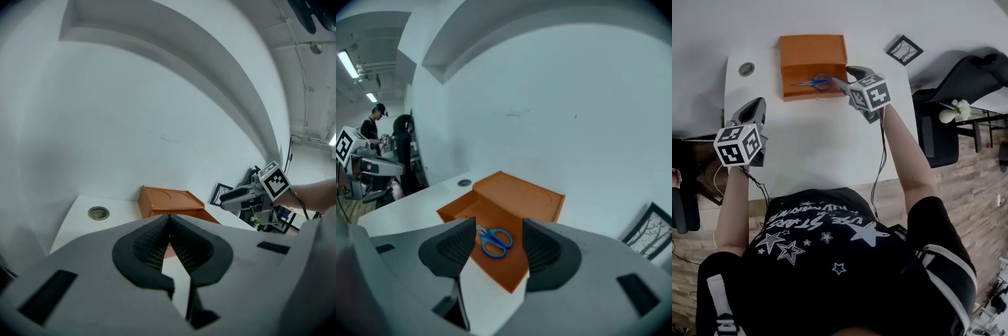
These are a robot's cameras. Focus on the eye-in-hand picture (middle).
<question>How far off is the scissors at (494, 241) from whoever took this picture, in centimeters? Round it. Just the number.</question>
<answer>21</answer>
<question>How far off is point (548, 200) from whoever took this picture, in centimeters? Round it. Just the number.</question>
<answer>27</answer>
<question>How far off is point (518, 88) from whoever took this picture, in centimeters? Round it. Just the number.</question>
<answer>26</answer>
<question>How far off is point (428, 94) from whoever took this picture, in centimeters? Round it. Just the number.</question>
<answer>50</answer>
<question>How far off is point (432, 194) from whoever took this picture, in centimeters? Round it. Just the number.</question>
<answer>37</answer>
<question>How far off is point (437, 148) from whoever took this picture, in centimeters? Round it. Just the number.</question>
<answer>68</answer>
